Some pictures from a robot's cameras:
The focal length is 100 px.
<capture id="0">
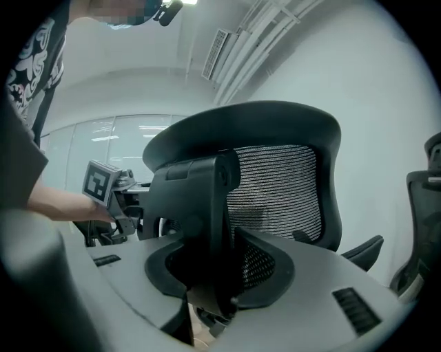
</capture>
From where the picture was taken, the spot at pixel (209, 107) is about 1.9m away.
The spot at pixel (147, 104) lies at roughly 1.5m from the camera.
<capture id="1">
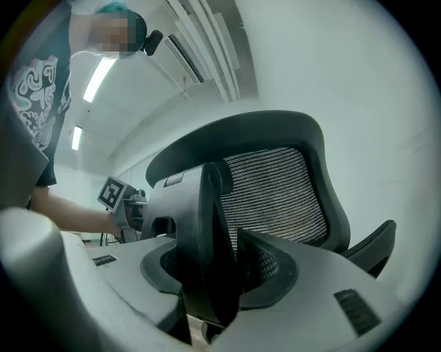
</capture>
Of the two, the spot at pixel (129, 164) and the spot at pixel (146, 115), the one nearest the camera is the spot at pixel (146, 115).
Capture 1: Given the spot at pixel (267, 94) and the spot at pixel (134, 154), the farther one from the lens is the spot at pixel (134, 154).
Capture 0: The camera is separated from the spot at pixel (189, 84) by 1.7m.
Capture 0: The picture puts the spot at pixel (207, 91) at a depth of 1.9m.
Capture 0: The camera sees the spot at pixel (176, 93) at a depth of 1.6m.
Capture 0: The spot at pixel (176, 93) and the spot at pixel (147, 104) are 0.6m apart.
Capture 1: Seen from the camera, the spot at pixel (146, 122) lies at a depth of 2.3m.
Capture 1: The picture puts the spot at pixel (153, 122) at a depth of 2.2m.
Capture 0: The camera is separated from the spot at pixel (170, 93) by 1.6m.
